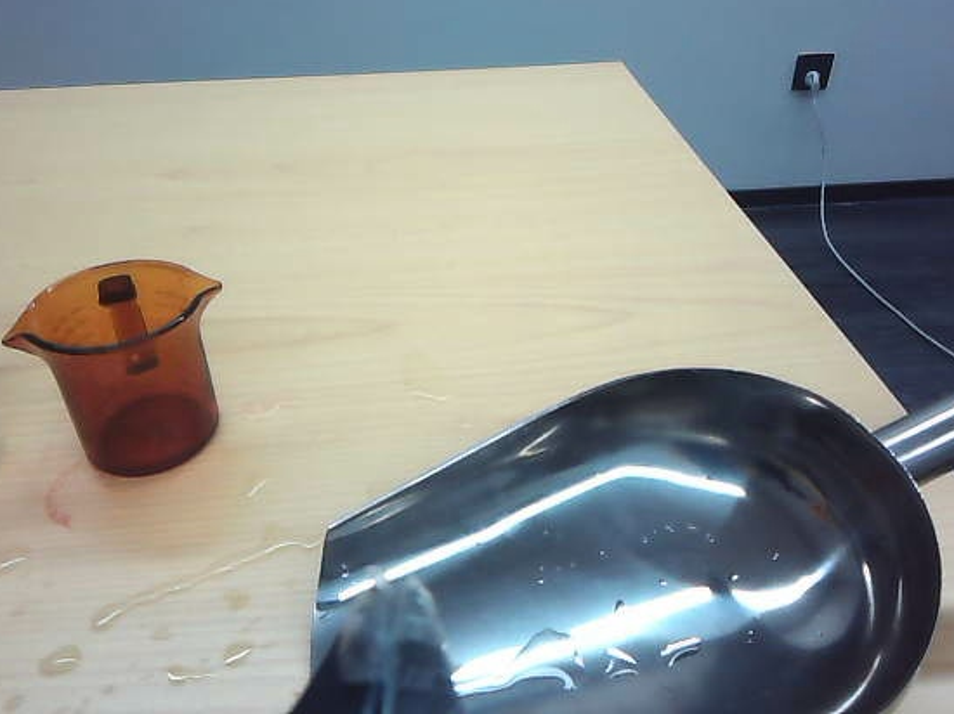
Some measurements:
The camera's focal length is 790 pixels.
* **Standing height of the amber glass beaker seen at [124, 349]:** 6.0 cm.
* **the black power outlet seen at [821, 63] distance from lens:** 186.5 cm.
